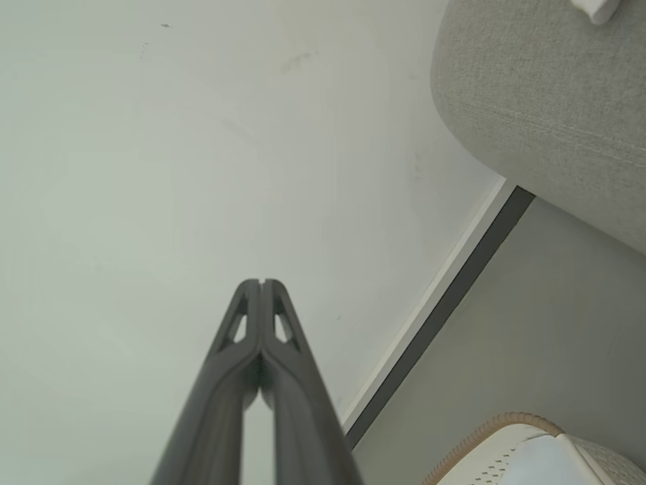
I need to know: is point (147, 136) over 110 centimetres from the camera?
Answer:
No.
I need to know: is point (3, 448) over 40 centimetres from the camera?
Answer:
Yes.
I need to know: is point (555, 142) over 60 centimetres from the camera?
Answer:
No.
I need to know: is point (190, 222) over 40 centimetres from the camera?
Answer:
Yes.
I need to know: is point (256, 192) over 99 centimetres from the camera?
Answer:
No.
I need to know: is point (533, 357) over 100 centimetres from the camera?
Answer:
No.
